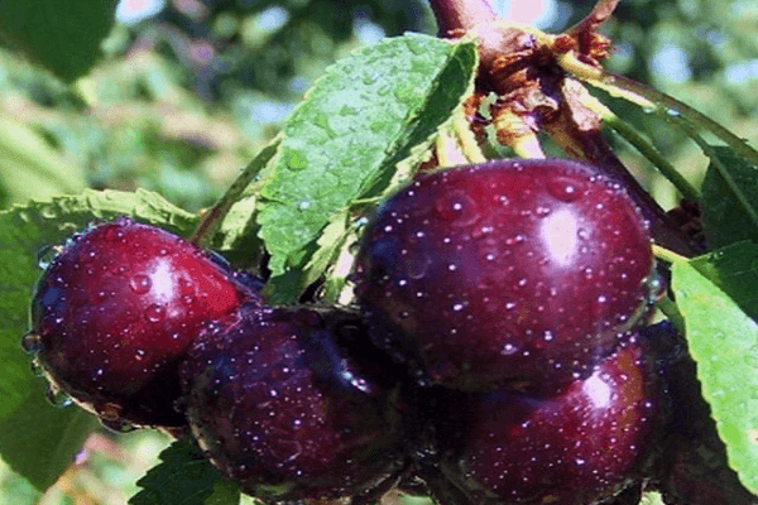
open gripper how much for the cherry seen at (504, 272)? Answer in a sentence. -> I'd put it at 2.4 centimeters.
